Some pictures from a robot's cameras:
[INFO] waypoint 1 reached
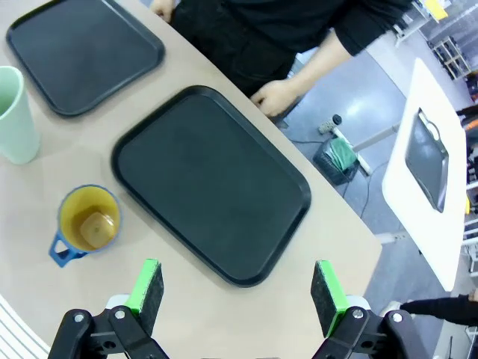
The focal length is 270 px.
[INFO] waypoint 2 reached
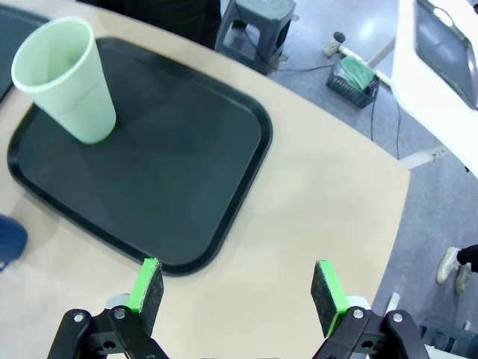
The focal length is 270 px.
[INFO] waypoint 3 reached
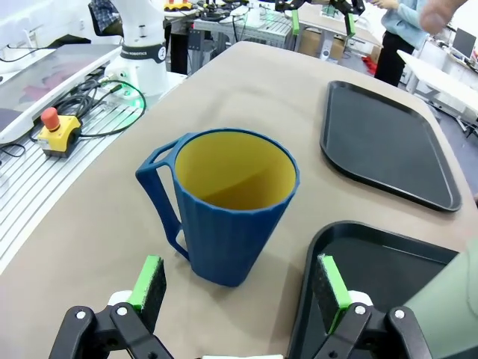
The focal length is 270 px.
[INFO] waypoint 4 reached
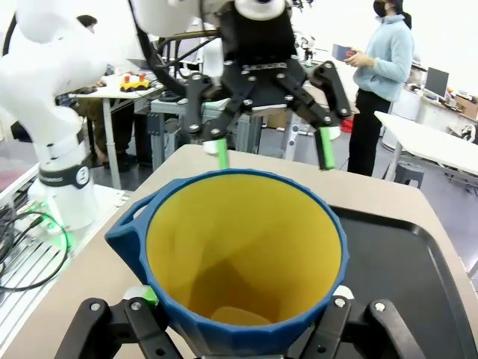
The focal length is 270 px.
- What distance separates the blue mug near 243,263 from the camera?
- Approximately 0.147 m
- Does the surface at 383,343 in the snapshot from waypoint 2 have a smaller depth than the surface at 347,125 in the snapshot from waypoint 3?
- Yes
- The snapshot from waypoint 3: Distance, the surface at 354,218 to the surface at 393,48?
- Approximately 1.712 m
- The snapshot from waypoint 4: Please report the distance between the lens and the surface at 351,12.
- Approximately 2.942 m
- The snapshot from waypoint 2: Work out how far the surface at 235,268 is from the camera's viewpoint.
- Approximately 0.330 m
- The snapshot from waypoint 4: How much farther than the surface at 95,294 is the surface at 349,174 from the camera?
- Approximately 0.320 m
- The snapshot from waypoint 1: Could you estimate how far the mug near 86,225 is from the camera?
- Approximately 0.365 m
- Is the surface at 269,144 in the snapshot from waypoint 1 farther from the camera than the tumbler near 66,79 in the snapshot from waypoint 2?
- Yes
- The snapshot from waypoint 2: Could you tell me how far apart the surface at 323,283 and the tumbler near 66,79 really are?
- Approximately 0.234 m
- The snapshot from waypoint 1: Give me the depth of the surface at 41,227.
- Approximately 0.334 m
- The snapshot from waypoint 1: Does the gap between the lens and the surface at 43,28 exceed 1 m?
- No
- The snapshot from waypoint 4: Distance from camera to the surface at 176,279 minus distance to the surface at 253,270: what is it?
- Approximately -0.027 m
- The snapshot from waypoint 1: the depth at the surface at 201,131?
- Approximately 0.491 m
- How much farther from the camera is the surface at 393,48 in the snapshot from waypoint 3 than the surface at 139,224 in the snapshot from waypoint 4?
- 1.320 m
